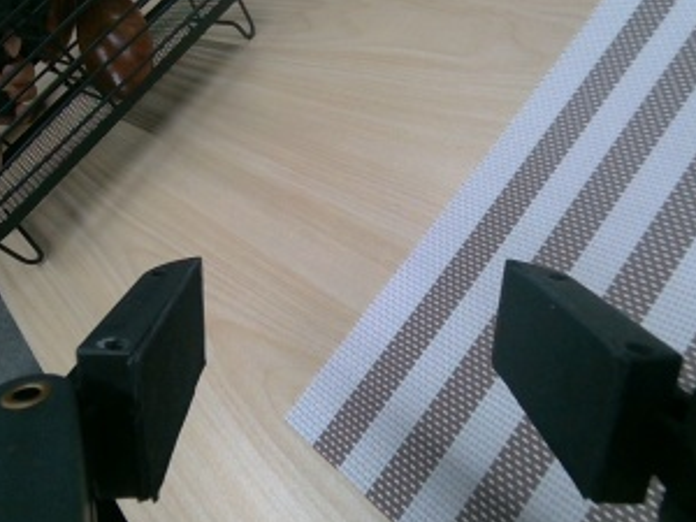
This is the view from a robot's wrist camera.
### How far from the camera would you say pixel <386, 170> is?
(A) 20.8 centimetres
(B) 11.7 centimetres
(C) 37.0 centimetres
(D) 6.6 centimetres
A

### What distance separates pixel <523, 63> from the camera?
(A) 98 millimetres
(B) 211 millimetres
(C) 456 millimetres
B

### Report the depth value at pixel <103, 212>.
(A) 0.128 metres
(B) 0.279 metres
B

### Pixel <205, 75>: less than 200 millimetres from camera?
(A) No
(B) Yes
A

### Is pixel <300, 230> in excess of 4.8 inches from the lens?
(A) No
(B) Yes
B

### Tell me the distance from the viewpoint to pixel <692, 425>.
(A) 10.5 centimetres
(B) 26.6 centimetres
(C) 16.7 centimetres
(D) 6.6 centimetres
D

